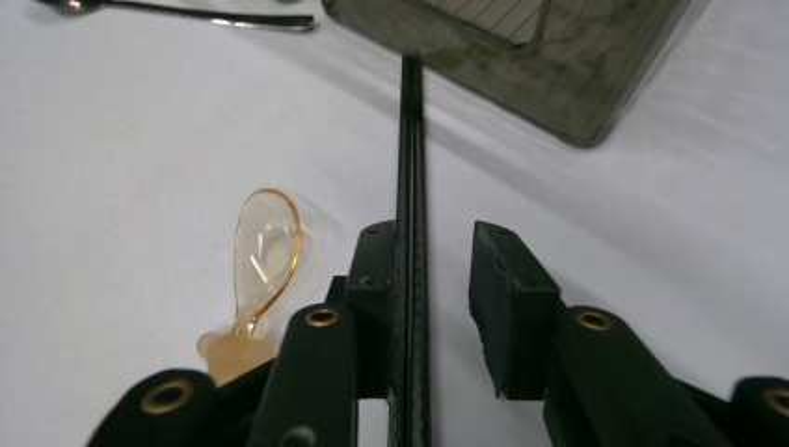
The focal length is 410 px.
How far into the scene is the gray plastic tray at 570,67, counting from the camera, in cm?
Approx. 13 cm.

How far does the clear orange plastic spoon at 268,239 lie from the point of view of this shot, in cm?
Approx. 15 cm.

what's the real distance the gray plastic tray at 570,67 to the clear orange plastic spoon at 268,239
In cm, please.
Approx. 12 cm.

